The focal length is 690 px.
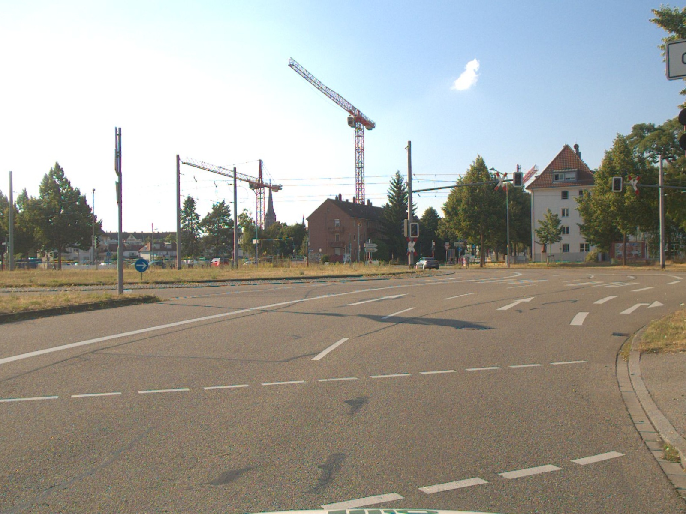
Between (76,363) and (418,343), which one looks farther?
(418,343)

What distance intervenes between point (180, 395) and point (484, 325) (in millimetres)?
8727

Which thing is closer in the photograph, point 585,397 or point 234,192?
point 585,397

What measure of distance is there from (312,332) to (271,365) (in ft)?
13.0

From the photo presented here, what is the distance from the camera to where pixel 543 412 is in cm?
676

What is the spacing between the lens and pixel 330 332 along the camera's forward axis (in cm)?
1346

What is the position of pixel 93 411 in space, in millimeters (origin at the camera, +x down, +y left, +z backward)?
(1441, 2441, -6795)

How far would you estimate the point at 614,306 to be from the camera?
1837 centimetres

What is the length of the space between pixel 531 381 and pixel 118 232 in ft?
52.9

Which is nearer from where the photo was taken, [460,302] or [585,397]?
[585,397]

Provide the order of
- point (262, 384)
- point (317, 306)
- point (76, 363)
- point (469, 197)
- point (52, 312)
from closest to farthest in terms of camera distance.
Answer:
point (262, 384)
point (76, 363)
point (52, 312)
point (317, 306)
point (469, 197)

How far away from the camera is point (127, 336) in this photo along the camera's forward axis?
1288cm

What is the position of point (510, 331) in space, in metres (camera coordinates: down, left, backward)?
(1.38, -3.26, -13.43)

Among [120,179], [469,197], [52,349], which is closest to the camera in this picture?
[52,349]

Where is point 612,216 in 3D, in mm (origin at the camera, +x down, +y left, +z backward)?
(-3596, -24951, -63978)

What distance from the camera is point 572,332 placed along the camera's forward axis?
43.4 feet

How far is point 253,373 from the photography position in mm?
8914

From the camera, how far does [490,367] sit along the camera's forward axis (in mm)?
9338

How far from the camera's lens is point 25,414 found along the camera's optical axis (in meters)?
6.60

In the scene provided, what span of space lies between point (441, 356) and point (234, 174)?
2082 inches

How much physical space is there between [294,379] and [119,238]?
14321mm

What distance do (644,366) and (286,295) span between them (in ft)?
50.8

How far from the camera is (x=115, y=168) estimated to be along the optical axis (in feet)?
65.5
